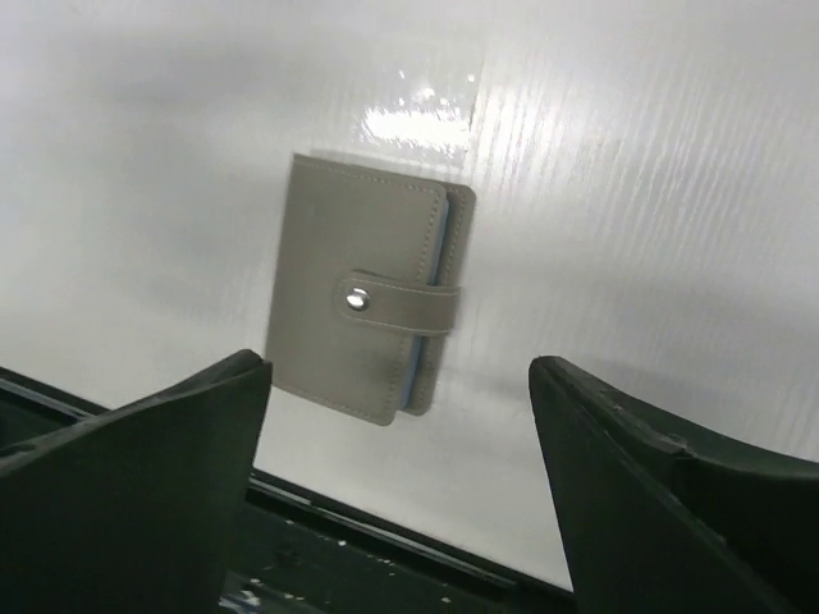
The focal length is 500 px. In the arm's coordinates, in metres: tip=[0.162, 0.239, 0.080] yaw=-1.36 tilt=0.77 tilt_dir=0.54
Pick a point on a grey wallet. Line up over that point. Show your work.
Grey wallet: pixel (374, 239)
Where the gripper would land: (445, 326)
Gap right in the picture ≈ -0.029 m
Gap up in the picture ≈ 0.035 m
Picture right, in the arm's axes = (cos(yaw), sin(yaw)) = (cos(-1.36), sin(-1.36)) = (0.209, -0.978)
Picture up, in the arm's axes = (-sin(yaw), cos(yaw)) = (0.978, 0.209)
Move = gap right · picture right + gap up · picture up = -0.029 · (0.209, -0.978) + 0.035 · (0.978, 0.209) = (0.028, 0.036) m
New position = tip + move = (0.162, 0.239) + (0.028, 0.036) = (0.190, 0.275) m
Length of the move = √(0.028² + 0.036²) = 0.046 m
Lined up before moving (within 0.02 m)? 0.046 ≥ 0.02, so no
